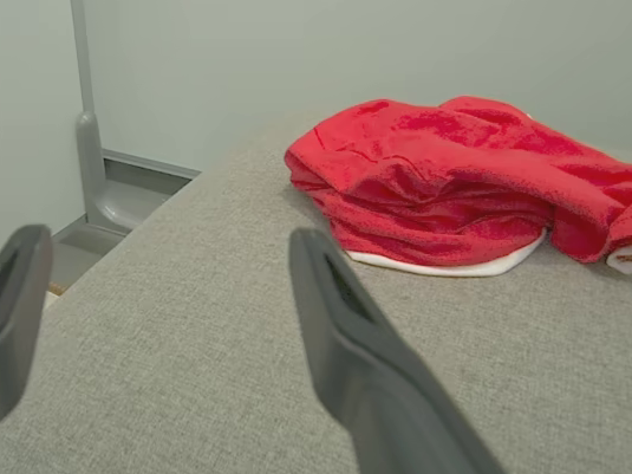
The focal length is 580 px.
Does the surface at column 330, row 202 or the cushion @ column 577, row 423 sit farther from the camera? That's the surface at column 330, row 202.
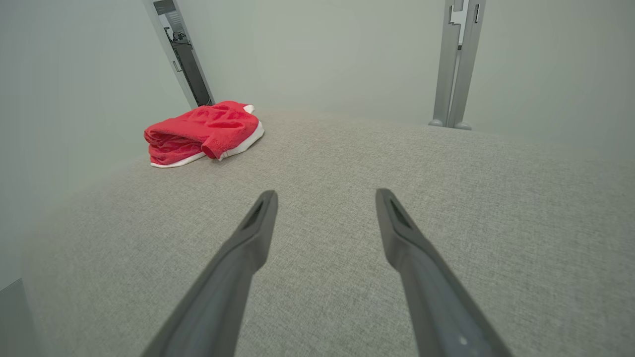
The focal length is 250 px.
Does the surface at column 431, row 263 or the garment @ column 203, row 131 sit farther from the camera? That's the garment @ column 203, row 131.
